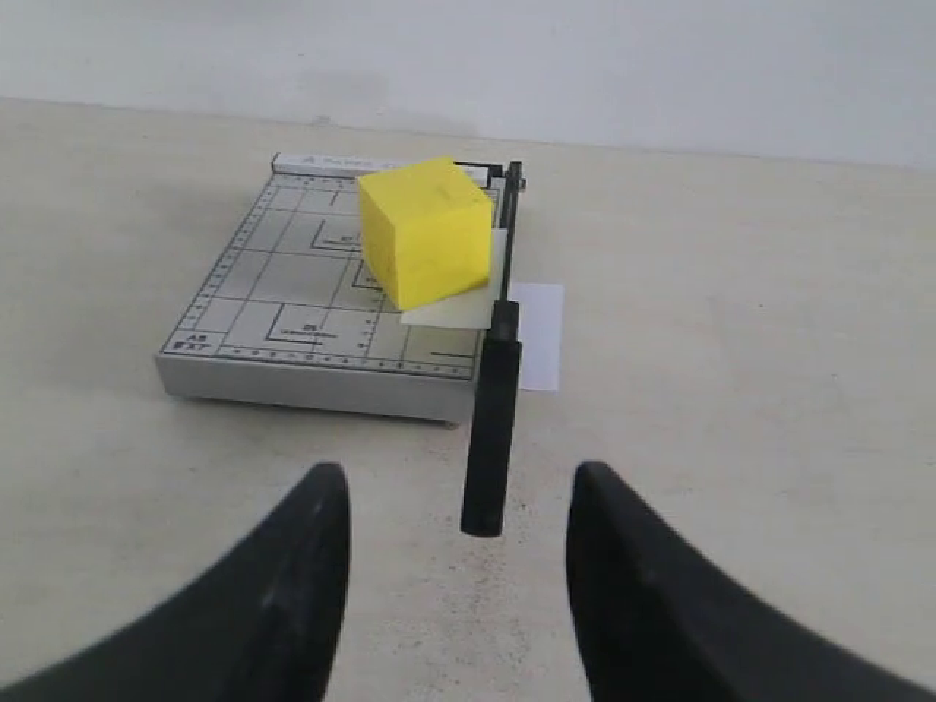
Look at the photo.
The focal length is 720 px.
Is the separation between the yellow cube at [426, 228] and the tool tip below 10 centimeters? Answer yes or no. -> no
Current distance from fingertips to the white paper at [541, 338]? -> 35.0 centimeters
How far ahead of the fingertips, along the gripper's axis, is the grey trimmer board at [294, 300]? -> 30.9 centimeters
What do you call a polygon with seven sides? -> a heptagon
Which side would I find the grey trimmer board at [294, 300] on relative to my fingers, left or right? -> left
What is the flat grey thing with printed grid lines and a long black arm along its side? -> a paper trimmer
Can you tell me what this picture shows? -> A grey paper trimmer with a black handle sits on a pale surface, with a yellow cube and some paper on it, and two dark gripper fingers reach in from the bottom.
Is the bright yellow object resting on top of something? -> Yes, it is sitting on paper on the grey board.
